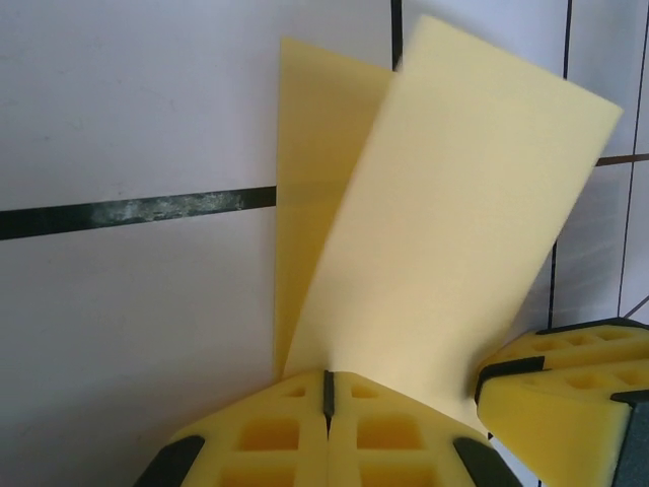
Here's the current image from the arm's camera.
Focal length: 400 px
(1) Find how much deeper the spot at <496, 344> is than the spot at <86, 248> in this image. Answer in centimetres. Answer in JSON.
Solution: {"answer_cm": 8.3}
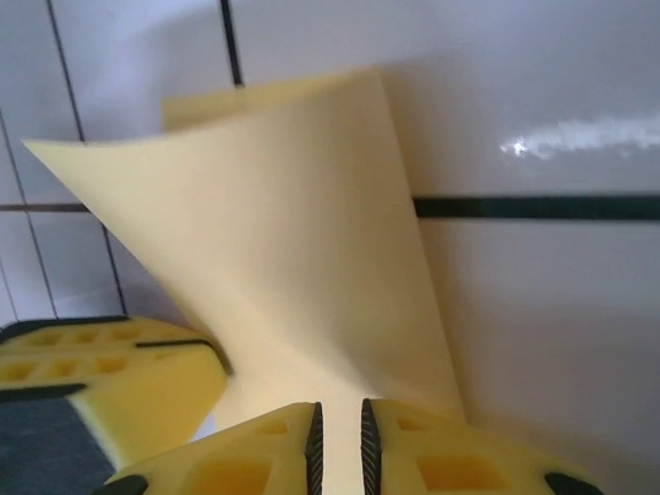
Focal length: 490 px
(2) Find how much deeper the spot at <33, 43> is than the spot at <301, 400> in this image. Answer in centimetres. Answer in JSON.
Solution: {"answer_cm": 6.3}
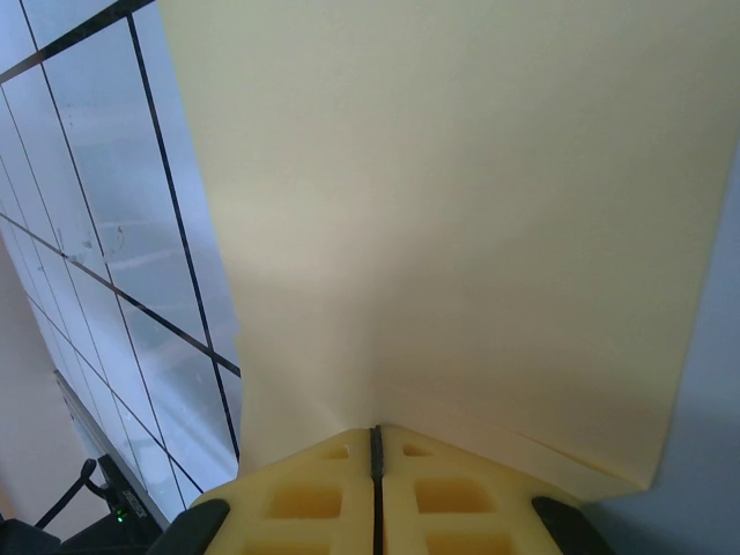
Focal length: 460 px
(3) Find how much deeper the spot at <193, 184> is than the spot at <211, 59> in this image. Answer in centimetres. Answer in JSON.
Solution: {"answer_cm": 2.5}
